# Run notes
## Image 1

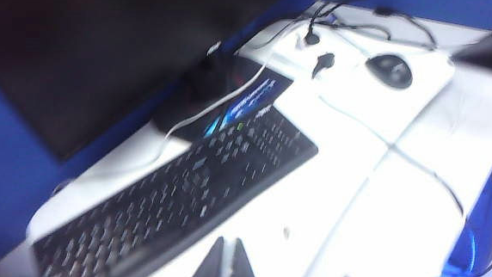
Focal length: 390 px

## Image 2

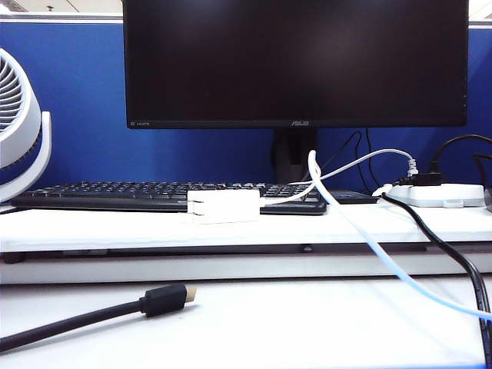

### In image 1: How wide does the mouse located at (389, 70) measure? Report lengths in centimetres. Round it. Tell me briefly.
It measures about 6 centimeters.

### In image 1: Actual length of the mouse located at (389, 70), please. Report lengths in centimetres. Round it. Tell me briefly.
Roughly 9 centimeters at its longest.

